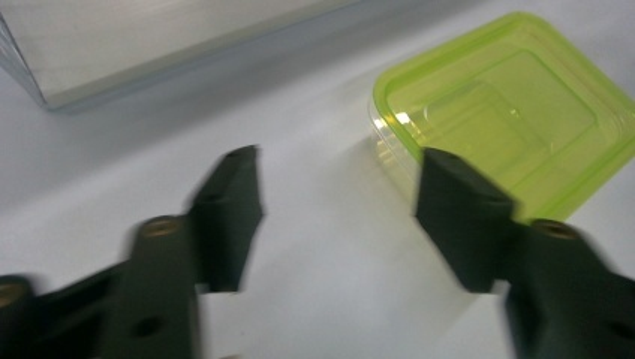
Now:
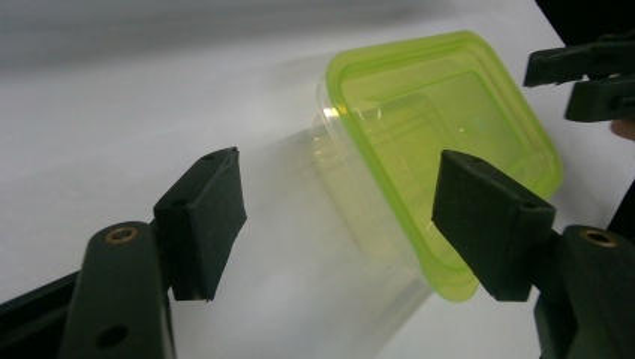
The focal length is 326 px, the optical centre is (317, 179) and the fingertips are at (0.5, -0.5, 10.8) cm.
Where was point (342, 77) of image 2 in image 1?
[387, 91]
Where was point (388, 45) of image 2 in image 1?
[428, 52]
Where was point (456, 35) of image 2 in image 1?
[503, 19]
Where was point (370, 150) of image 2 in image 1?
[417, 149]
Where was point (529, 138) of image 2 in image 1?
[603, 101]
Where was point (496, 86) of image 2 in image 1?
[556, 56]
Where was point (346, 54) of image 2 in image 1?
[389, 70]
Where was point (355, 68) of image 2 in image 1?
[399, 80]
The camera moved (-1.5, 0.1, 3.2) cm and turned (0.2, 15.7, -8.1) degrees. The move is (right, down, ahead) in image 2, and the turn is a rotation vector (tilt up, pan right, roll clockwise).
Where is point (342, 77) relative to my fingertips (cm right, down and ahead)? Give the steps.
Match in image 1: (387, 91)
Lens distortion: small
Without the rotation = (387, 91) rotated by (-0.2, -15.7, 8.1) degrees = (308, 99)
Shift in x = 308 − 342 = -34 px
Pixels from centre = 308 − 317 = -9 px
Depth = (focal length × move right − pixels from centre × move ahead) ÷ shift = (326 × (-1.5) − (-9) × 3.2) ÷ (-34) = (-489 − (-28.8)) ÷ (-34) = -460.2 ÷ (-34) = 13.5 cm
Right of the camera = (x − centre x) × depth ÷ focal length = (342 − 317) × 13.5 ÷ 326 = 1.0 cm
Down from the camera = (y − centre y) × depth ÷ focal length = (77 − 179) × 13.5 ÷ 326 = -4.2 cm
From the fingertips = (right, down, depth) − fingertips = (1.0, -4.2, 13.5) − (0.5, -0.5, 10.8) = (0.5, -3.7, 2.7) cm
Is that point where the fingertips would close? no
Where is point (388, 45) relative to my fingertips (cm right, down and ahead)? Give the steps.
Match in image 1: (428, 52)
Lens distortion: small
Without the rotation = (428, 52) rotated by (-0.2, -15.7, 8.1) degrees = (350, 70)
Shift in x = 350 − 388 = -38 px
Pixels from centre = 350 − 317 = 33 px
Depth = (focal length × move right − pixels from centre × move ahead) ÷ shift = (326 × (-1.5) − 33 × 3.2) ÷ (-38) = (-489 − 105.6) ÷ (-38) = -594.6 ÷ (-38) = 15.6 cm
Right of the camera = (x − centre x) × depth ÷ focal length = (388 − 317) × 15.6 ÷ 326 = 3.4 cm
Down from the camera = (y − centre y) × depth ÷ focal length = (45 − 179) × 15.6 ÷ 326 = -6.4 cm
From the fingertips = (right, down, depth) − fingertips = (3.4, -6.4, 15.6) − (0.5, -0.5, 10.8) = (2.9, -5.9, 4.8) cm
Is that point where the fingertips would close? no
